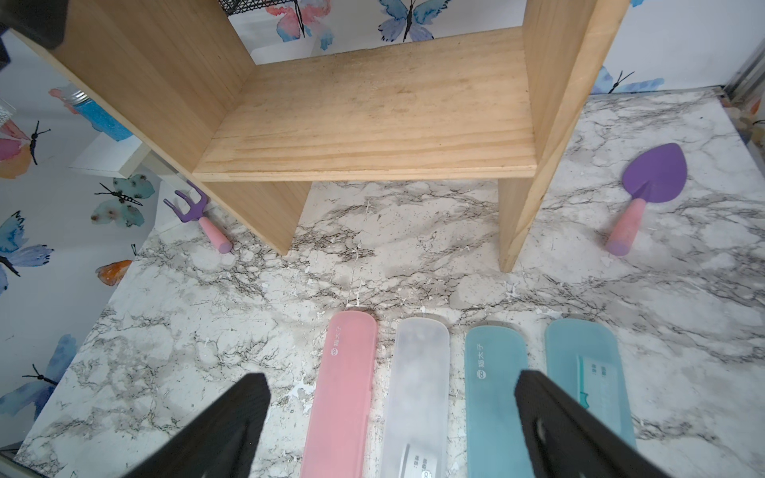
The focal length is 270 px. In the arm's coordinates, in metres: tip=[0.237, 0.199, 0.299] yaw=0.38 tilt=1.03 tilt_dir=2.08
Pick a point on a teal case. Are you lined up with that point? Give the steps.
Teal case: pixel (495, 345)
Spot straight below the gripper: (433, 407)
Error right in the picture ≈ 0.085 m
Error up in the picture ≈ 0.065 m
Picture right, in the arm's axes = (cos(yaw), sin(yaw)) = (cos(0.38), sin(0.38)) = (0.929, 0.371)
Picture up, in the arm's axes = (-sin(yaw), cos(yaw)) = (-0.371, 0.929)
Move = error right · picture right + error up · picture up = 0.085 · (0.929, 0.371) + 0.065 · (-0.371, 0.929) = (0.055, 0.092) m
Target = tip + move = (0.237, 0.199) + (0.055, 0.092) = (0.292, 0.291) m
Length of the move = √(0.055² + 0.092²) = 0.107 m
Lined up (within 0.02 m)? 0.107 ≥ 0.02, so no
